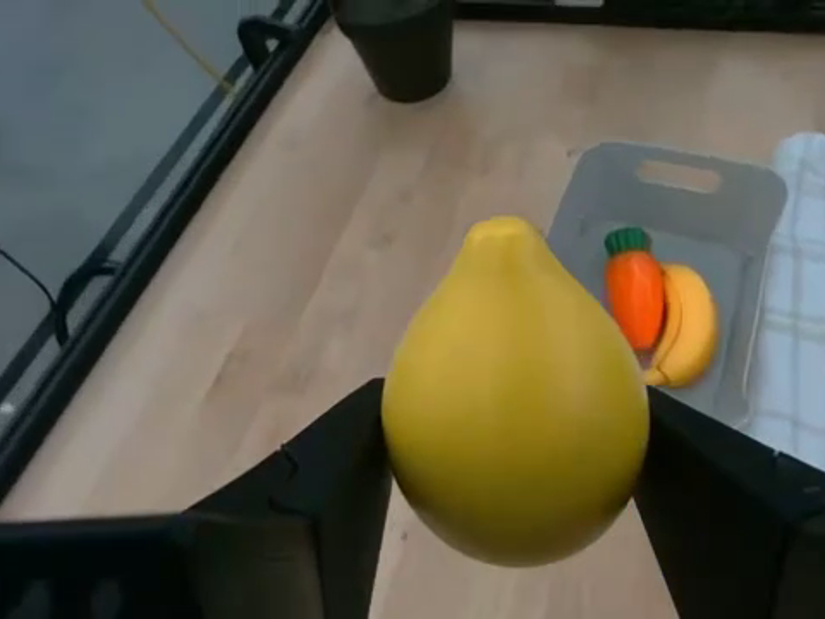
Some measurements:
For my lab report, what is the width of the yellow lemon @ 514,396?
0.041 meters
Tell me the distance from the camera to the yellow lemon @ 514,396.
0.073 meters
